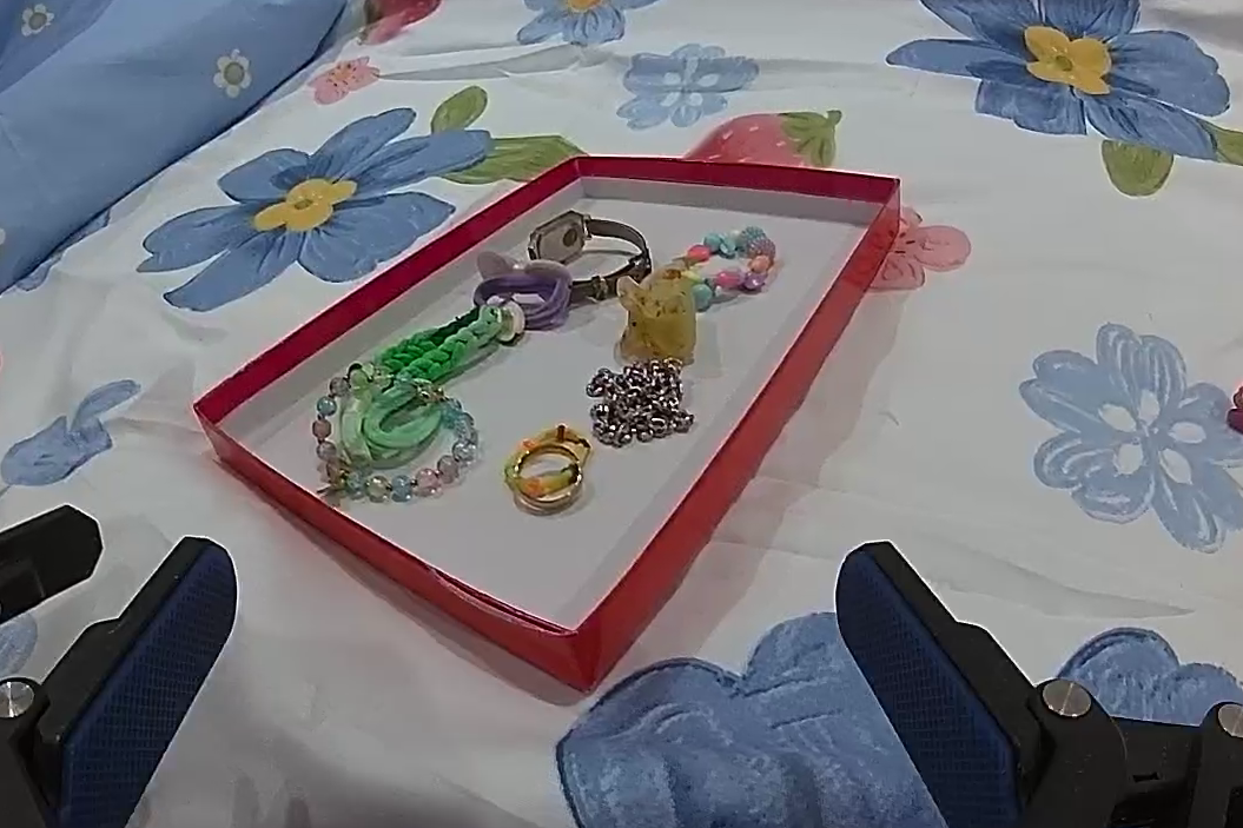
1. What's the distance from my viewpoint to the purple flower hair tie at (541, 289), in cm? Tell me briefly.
The purple flower hair tie at (541, 289) sits 34.1cm from the camera.
